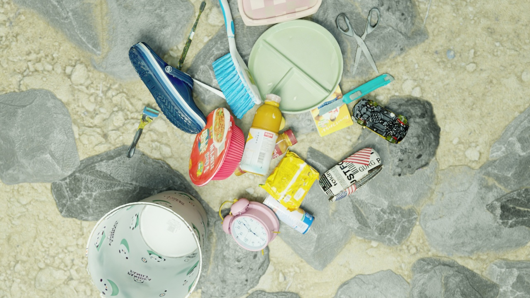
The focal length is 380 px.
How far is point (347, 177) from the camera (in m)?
0.910
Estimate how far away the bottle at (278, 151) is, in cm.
94.4
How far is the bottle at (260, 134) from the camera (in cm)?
88.3
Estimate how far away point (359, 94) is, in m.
0.924
